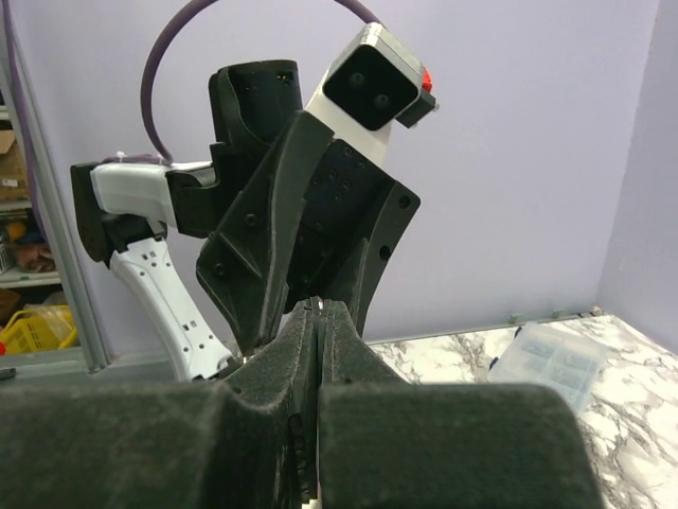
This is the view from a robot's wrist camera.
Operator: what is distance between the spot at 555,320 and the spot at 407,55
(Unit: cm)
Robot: As the crow flies, the spot at 555,320 to the spot at 407,55 is 81.5 cm.
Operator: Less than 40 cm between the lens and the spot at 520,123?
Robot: No.
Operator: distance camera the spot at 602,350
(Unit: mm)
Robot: From the lens, the spot at 602,350 is about 714 mm away.
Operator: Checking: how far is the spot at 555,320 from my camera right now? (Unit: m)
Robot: In this image, the depth of the spot at 555,320 is roughly 0.879 m.
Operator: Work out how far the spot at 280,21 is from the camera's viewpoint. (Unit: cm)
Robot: In camera coordinates, the spot at 280,21 has a depth of 60.8 cm.
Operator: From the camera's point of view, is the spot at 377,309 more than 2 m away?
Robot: No.
